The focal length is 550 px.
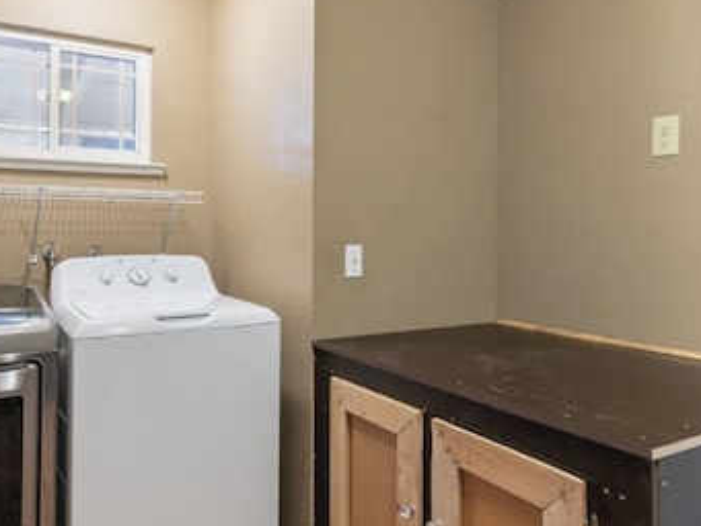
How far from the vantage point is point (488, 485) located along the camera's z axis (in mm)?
1349

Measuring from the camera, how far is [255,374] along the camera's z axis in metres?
1.82

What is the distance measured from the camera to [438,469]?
1.44 m

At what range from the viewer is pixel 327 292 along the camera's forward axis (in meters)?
1.90

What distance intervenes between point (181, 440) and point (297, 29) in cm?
142

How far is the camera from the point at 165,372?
165cm

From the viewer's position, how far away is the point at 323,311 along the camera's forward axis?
6.23 feet

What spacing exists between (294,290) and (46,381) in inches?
33.0

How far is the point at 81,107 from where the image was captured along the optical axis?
2277 millimetres

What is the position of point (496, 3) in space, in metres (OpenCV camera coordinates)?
(0.59, -1.07, 2.26)

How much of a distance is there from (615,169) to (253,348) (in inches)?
52.6

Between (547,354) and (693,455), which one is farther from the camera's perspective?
(547,354)

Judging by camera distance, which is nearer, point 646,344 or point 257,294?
point 646,344

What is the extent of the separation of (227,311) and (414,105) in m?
1.02

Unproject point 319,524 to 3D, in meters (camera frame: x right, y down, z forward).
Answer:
(-0.12, 0.86, 1.92)

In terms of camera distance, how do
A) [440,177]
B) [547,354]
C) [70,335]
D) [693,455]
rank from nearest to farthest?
[693,455] < [70,335] < [547,354] < [440,177]

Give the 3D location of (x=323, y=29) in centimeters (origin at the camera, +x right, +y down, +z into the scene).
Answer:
(-10, -80, 181)

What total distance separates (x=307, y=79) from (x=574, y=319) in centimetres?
126

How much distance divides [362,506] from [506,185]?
51.8 inches

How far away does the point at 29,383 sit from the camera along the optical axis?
1432 mm

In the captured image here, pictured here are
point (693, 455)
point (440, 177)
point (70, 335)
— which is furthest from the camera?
point (440, 177)

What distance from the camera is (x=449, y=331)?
83.7 inches
